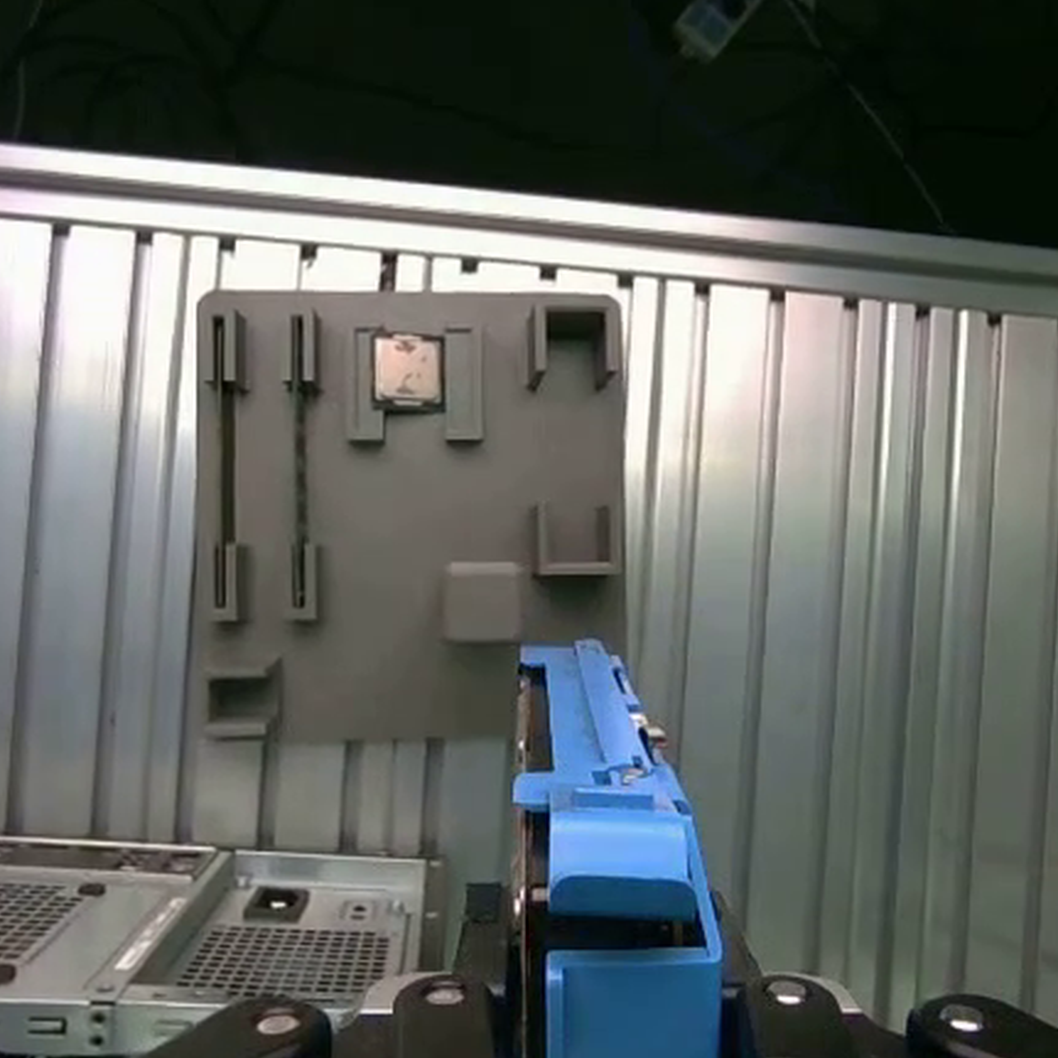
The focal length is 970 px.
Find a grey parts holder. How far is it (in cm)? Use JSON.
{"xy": [411, 452], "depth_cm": 47.5}
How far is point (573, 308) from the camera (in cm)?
46.0
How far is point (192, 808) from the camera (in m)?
0.473
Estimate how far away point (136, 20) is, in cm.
130.2
